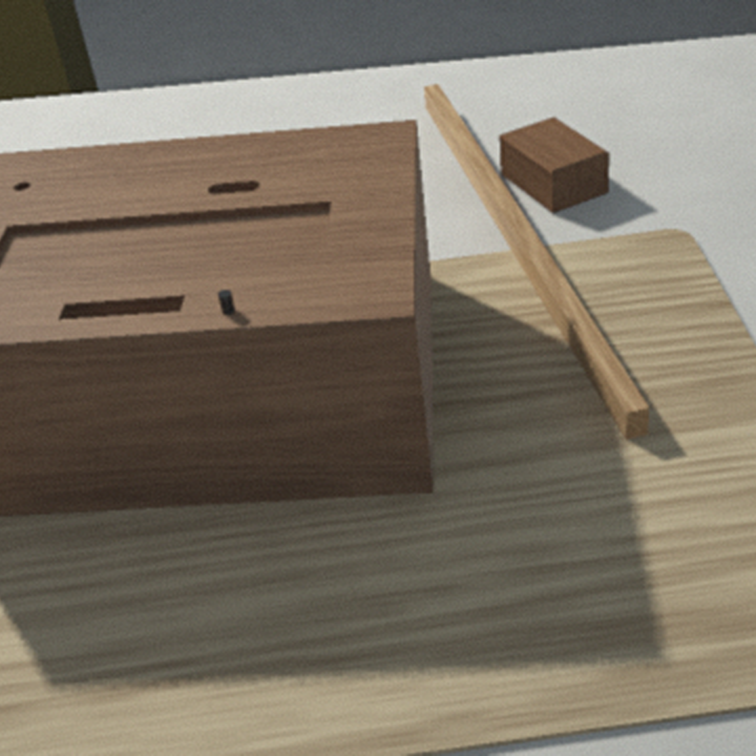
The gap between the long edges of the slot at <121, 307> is 9 millimeters.
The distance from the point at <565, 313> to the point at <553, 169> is 104 millimeters.
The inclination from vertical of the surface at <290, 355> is 0 deg.
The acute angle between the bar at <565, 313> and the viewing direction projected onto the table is 8 deg.
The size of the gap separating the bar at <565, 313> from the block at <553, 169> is 9 millimeters.
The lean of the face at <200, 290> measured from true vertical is 90 deg.
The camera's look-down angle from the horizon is 39 deg.
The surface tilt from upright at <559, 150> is 90 deg.
